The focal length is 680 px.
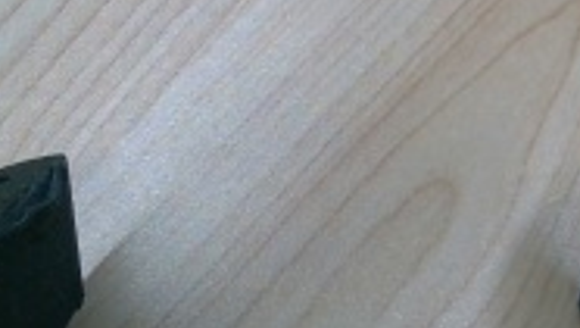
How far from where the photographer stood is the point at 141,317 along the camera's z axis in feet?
0.341

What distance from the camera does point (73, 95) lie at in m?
0.121

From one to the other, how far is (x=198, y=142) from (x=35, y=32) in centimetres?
3.8

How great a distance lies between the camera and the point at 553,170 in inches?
4.55

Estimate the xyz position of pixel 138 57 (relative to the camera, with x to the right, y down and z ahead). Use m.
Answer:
(-0.027, -0.019, 0.125)

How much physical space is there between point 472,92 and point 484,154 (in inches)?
0.49

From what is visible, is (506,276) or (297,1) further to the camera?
(297,1)

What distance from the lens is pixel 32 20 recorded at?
12.8 centimetres

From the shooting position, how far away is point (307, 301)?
4.14 inches

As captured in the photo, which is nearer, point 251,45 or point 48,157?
point 48,157

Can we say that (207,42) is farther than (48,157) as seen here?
Yes

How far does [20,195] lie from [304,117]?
0.053 m

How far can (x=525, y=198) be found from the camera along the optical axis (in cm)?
11.3

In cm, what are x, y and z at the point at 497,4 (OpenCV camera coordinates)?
(3.9, -3.0, 13.1)

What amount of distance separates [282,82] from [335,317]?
43 millimetres

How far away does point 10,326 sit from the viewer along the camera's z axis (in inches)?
2.91

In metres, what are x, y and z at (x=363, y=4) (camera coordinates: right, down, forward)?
(0.014, -0.030, 0.131)

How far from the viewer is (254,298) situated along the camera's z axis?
0.345 ft

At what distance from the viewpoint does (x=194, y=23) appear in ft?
0.421

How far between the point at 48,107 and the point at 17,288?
0.051 metres

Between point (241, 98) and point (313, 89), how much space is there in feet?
0.042
